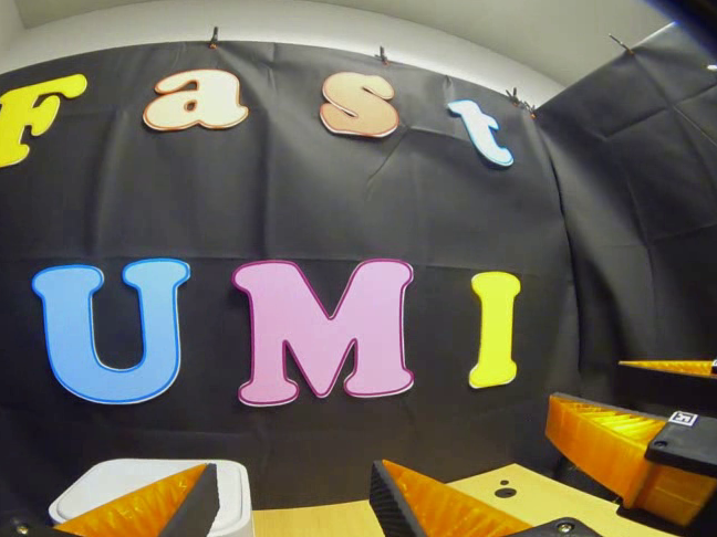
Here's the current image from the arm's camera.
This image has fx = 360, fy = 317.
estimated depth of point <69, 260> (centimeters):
53.5
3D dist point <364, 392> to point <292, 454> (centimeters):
21.0
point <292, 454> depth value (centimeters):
61.5
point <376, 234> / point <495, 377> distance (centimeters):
46.2
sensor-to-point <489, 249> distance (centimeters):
81.6
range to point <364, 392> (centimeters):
66.8
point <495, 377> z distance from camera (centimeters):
75.9
